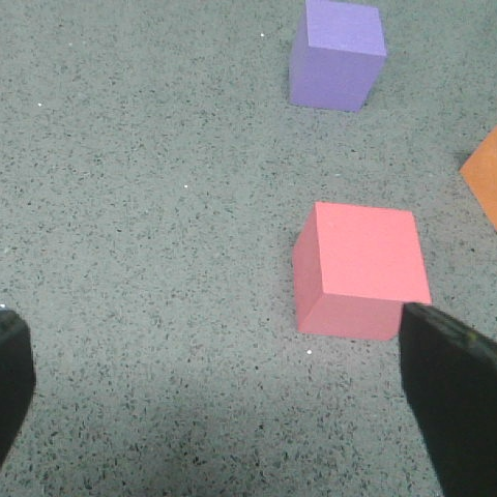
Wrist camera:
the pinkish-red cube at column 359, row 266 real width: 8.4 cm
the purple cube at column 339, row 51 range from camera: 38.6 cm
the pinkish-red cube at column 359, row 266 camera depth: 28.3 cm
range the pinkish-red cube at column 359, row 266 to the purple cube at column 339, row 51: 18.6 cm
